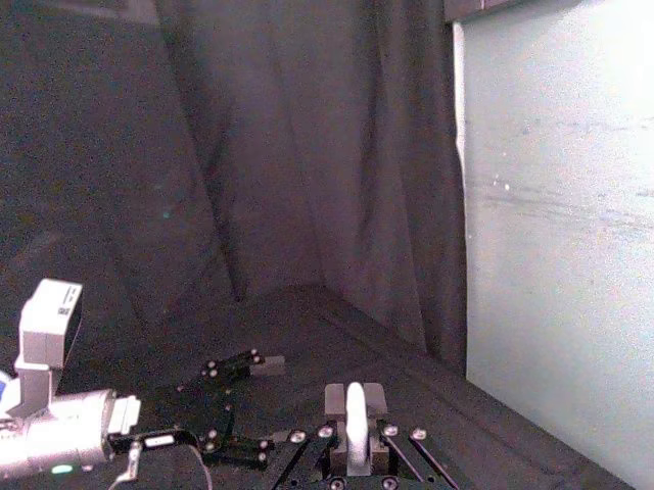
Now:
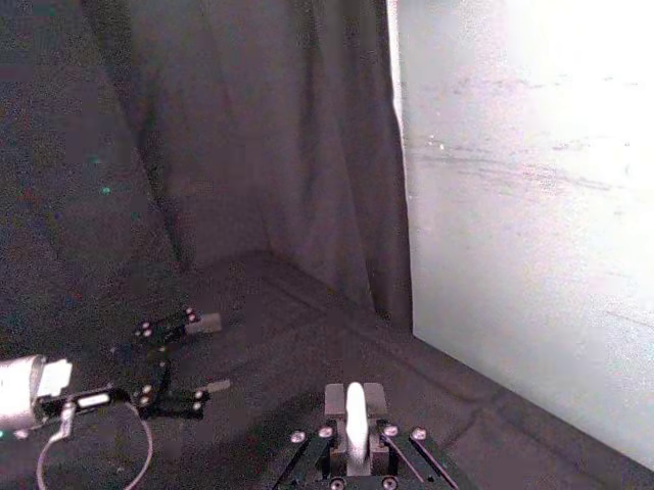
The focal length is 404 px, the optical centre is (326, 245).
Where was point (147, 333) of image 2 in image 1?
[213, 373]
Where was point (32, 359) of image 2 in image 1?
[104, 395]
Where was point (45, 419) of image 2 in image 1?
[112, 455]
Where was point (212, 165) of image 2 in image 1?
[272, 198]
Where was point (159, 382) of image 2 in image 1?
[224, 427]
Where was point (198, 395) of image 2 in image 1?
[263, 445]
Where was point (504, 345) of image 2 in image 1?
[571, 400]
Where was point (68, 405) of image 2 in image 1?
[136, 444]
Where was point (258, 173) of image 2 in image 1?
[316, 206]
